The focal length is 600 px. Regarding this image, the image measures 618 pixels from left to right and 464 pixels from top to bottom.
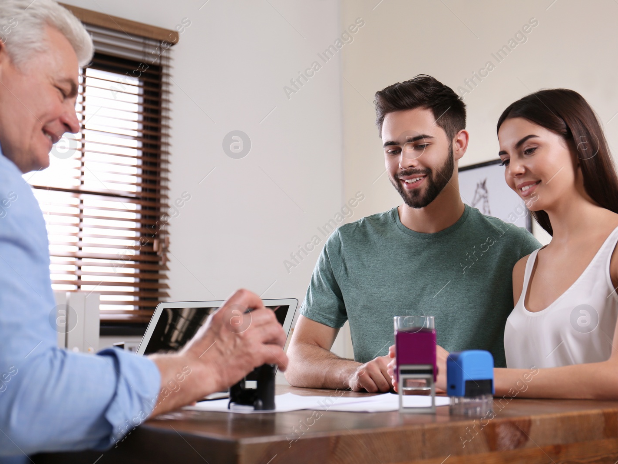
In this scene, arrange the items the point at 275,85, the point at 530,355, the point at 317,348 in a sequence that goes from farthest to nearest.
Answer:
the point at 275,85 → the point at 317,348 → the point at 530,355

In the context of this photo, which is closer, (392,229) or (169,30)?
(392,229)

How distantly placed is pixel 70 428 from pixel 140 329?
261 cm

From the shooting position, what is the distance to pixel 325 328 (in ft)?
6.14

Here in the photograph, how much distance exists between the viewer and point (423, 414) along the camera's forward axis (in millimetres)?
810

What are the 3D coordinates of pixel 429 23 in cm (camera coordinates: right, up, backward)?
(71, 123, -354)

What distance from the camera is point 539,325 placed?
133 cm

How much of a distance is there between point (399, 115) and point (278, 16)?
2.36 metres

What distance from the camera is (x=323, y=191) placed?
12.9 feet

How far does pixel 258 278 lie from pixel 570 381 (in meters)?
2.65

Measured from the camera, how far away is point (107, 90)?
3.30 metres

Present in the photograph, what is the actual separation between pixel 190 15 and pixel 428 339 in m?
3.21

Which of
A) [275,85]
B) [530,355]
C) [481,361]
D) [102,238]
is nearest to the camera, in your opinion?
[481,361]

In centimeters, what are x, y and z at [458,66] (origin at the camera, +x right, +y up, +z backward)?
(82, 91, -329)

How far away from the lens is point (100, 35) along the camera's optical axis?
3277 mm

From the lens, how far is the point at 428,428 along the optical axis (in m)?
0.70

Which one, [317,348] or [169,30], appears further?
[169,30]

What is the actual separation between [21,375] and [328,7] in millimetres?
3924

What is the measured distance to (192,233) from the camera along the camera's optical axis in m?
3.41

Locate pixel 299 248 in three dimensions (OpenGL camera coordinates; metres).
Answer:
(-0.06, -0.10, -3.76)

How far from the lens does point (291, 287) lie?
3.70 meters

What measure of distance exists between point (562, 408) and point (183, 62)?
10.2 ft

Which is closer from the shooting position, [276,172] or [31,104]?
[31,104]
